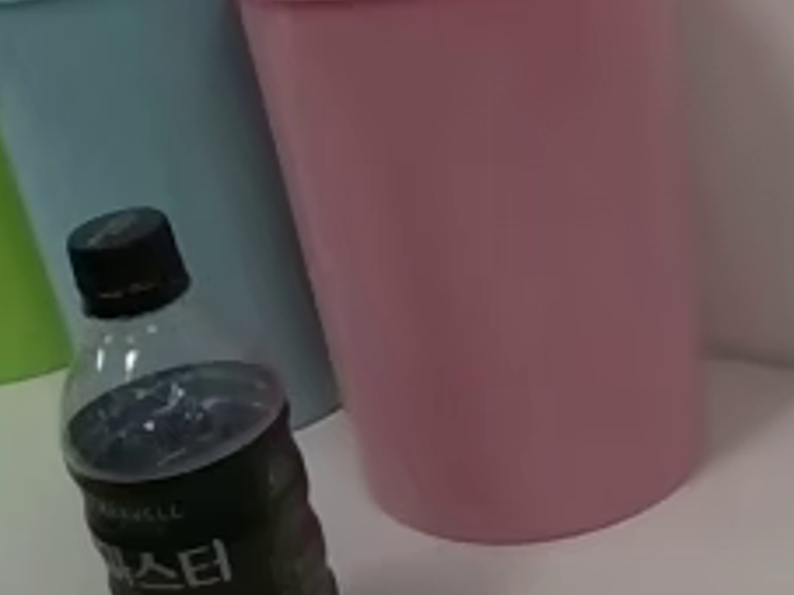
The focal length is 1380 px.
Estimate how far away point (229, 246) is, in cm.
60.3
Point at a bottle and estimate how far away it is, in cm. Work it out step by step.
Position in the image: (190, 474)
Opposite edges: (89, 528), (298, 458)
Span in the image = √((298 - 89)² + (528 - 458)²) = 220 px
Real span ≈ 6.5 cm
Distance = focal length × real span / span in the image = 1380 × 6.5 / 220 = 40.8 cm
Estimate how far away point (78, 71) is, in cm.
56.4
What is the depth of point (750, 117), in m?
0.572
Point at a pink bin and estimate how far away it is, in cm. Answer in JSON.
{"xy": [487, 162], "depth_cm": 46.7}
